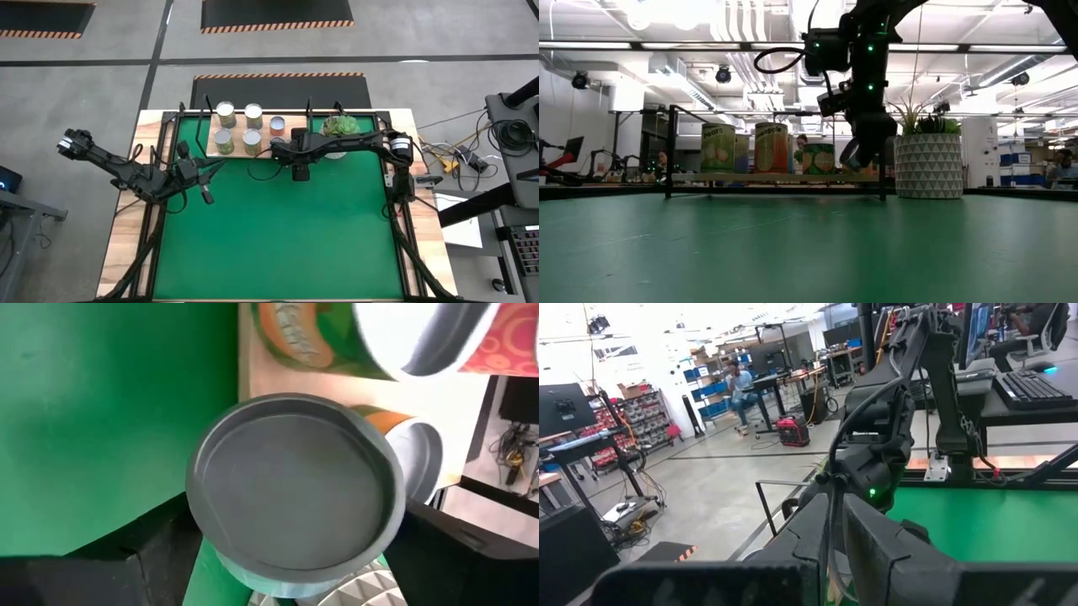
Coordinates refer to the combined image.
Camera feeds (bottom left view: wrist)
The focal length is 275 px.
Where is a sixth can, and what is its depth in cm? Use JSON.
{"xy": [294, 503], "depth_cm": 8.5}
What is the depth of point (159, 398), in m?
0.151
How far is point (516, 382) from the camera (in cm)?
193.7
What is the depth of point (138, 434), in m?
0.151
